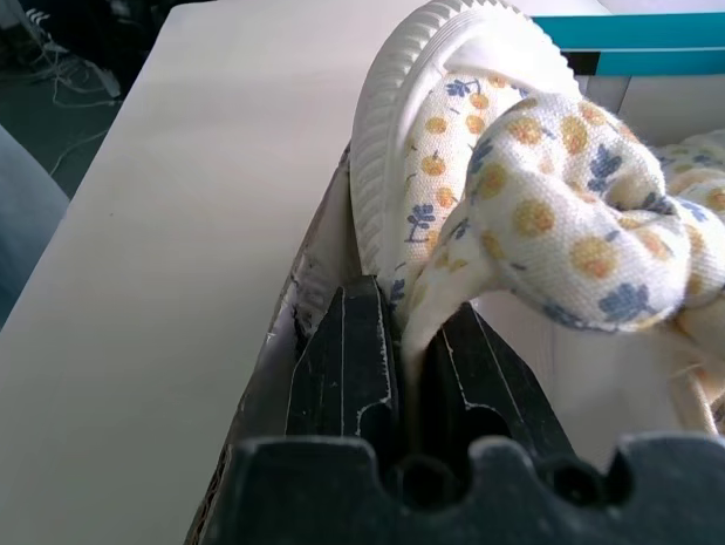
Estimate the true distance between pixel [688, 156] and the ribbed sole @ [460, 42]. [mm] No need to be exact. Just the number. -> 100
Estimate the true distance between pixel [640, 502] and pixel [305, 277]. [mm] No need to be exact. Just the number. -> 70
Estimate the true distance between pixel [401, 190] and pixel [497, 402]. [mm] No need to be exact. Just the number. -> 49
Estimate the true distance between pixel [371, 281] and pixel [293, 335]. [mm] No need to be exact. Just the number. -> 19
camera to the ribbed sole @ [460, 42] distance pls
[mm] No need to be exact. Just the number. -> 103
